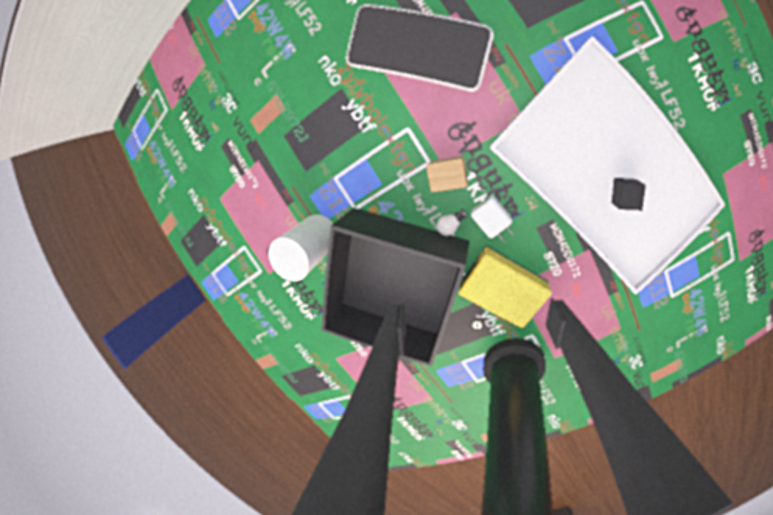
Which vertical way does the arm shift, in its camera's picture, to aim straight at the phone?

up

Is the gripper pointing at the bulb tightly enough, meaning within 3 centimeters? (yes/no)

no

can u tell if the cube at pixel (629, 193) is left or right of gripper

right

How far are the tips of the gripper jaws from the block at pixel (447, 173), in centimeters?

about 23.5 centimeters

The bin at pixel (391, 280) closer than 44 centimeters to the fingertips? (yes/no)

yes

Which way must you shift to be aligned with point (237, 131): left or right?

left

The tray at pixel (605, 143): nearer than 70 centimeters to the end effector's fingertips? (yes/no)

yes

Measure the sideways offset of the phone from the jaws. (Unit: centimeters)

left by 2.9 centimeters

